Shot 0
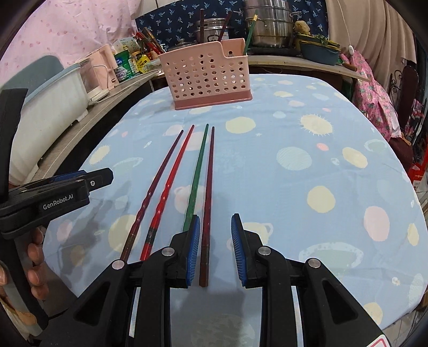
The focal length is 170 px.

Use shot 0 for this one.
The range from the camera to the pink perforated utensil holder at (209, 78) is 30.1 centimeters.
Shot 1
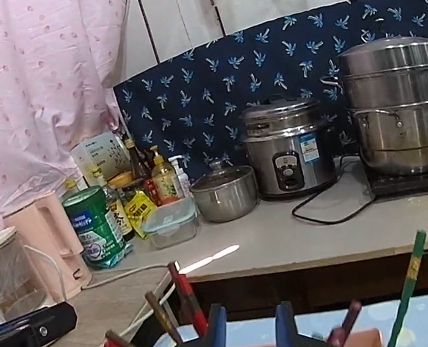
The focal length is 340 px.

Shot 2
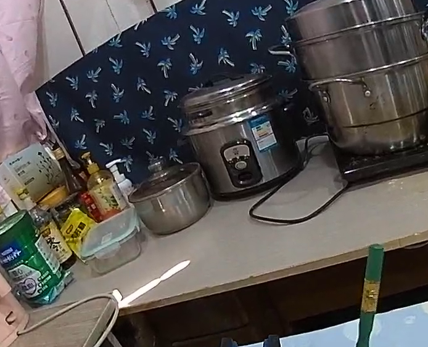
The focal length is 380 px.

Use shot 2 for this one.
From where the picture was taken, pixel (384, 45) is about 62.3 centimeters away.
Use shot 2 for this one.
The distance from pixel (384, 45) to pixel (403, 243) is 36.2 centimeters.
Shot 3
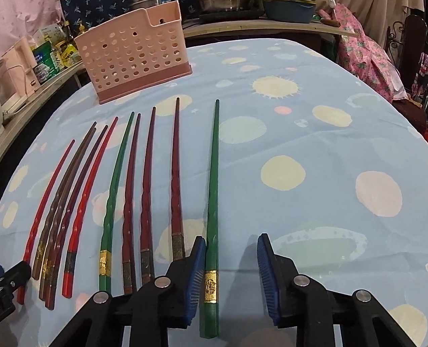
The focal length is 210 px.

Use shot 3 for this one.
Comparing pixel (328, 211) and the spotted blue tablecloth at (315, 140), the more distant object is the spotted blue tablecloth at (315, 140).
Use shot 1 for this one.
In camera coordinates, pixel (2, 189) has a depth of 75.5 centimeters.
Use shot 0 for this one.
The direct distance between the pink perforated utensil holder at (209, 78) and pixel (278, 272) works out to 35.3 centimeters.
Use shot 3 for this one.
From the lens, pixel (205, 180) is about 16.7 centimeters away.
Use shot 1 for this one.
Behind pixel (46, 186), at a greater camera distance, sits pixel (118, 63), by 37.7 centimeters.
